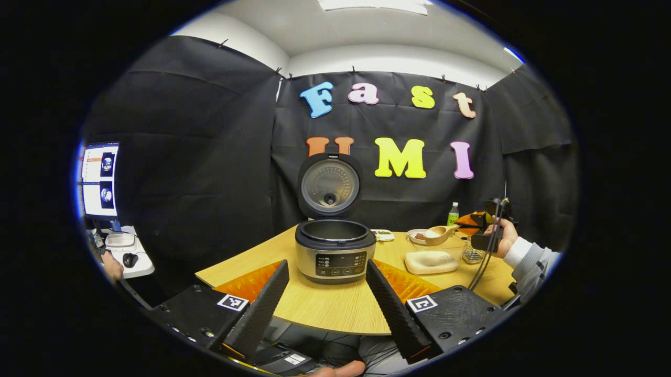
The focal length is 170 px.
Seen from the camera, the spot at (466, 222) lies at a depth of 35.7 cm.
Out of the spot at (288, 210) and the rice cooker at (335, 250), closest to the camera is the rice cooker at (335, 250).
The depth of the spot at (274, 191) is 115.1 cm.
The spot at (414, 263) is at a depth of 43.5 cm.
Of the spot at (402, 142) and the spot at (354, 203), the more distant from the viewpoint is the spot at (402, 142).
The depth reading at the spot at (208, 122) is 66.3 cm.
